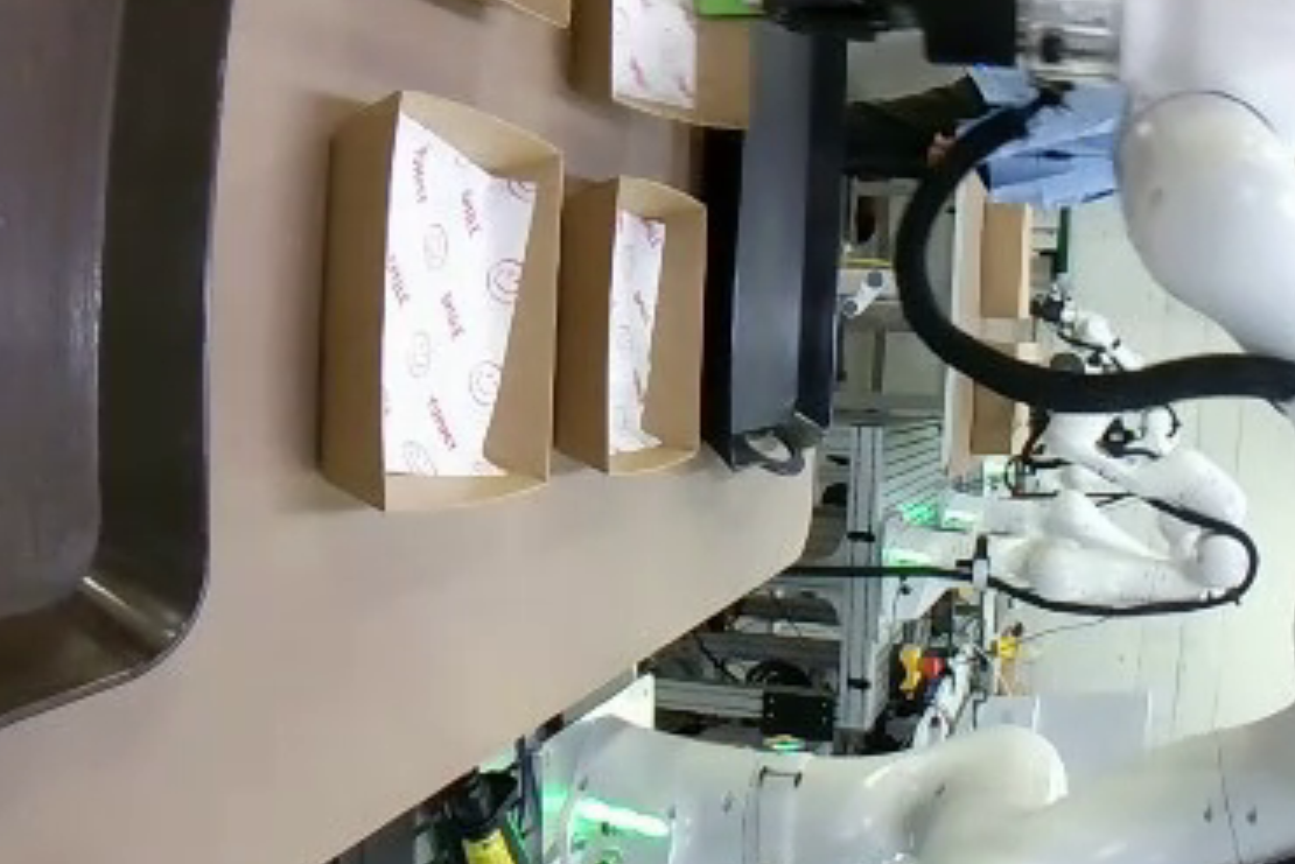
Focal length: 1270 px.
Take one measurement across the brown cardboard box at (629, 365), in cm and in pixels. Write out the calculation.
Actual size ≈ 15.6 cm
Edge pixels: (625, 474), (636, 180)
Size in the image = √((636 − 625)² + (474 − 180)²) = 294 px
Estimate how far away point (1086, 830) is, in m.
0.91
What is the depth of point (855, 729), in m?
2.61
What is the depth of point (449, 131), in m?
0.46
